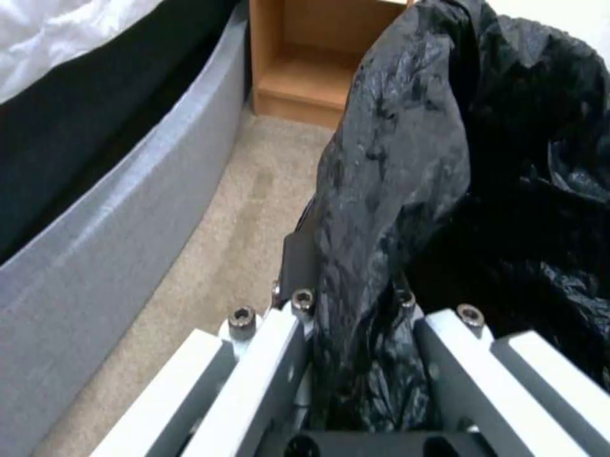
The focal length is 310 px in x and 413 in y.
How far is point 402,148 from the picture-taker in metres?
0.105

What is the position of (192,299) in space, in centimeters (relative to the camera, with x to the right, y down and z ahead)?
(-20.7, 9.8, 56.7)

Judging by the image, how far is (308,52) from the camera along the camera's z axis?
1054 mm

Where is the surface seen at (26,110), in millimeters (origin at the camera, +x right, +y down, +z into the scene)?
(-309, -98, 340)

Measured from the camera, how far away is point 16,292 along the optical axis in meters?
0.351

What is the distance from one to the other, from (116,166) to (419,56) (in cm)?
49.0

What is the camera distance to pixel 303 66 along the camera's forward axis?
991 millimetres

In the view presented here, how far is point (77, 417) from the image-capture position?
0.444 meters

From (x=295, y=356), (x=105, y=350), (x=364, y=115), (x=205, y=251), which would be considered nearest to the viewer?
(x=295, y=356)

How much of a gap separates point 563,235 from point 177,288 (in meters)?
0.560

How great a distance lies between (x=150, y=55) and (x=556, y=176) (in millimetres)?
561

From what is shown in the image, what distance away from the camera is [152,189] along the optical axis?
50.7 cm

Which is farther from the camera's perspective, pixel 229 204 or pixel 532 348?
pixel 229 204

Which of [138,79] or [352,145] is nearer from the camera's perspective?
[352,145]

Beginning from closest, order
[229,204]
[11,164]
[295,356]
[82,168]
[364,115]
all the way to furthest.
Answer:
[295,356] < [364,115] < [11,164] < [82,168] < [229,204]

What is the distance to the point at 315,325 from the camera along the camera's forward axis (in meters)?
0.104

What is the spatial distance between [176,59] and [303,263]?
22.97 inches

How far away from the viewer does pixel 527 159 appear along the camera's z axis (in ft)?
0.597

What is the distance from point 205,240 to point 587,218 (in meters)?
0.598

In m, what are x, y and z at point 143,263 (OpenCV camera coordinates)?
(-0.273, 0.044, 0.521)

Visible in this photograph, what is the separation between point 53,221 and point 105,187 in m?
0.072

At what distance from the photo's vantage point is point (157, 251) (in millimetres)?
550

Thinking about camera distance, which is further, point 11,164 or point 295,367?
point 11,164
